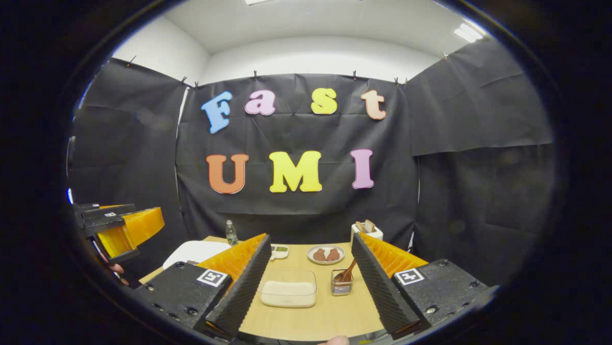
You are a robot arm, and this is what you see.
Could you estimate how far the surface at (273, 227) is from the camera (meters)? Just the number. 1.057
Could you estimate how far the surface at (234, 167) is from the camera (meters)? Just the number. 1.066
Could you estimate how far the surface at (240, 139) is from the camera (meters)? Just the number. 1.089
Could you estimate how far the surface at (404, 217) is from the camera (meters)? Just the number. 1.078
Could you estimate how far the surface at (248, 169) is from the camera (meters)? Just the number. 1.081
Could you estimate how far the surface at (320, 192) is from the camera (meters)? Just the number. 1.107
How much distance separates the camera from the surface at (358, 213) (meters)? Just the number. 1.099
